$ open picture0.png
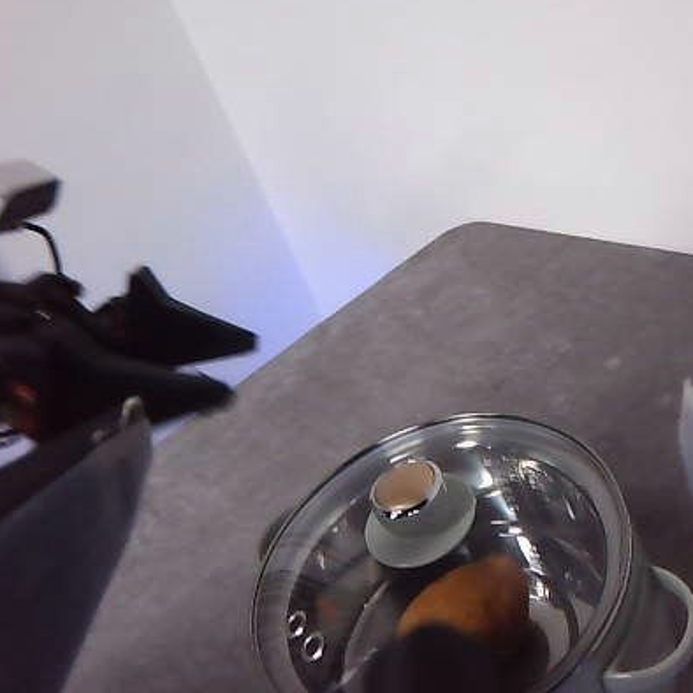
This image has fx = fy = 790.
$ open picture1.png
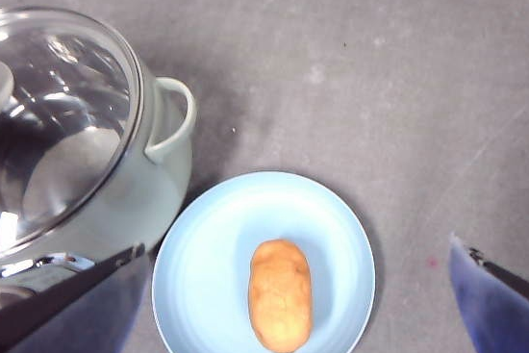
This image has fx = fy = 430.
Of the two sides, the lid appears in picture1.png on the left.
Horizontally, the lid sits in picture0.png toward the right.
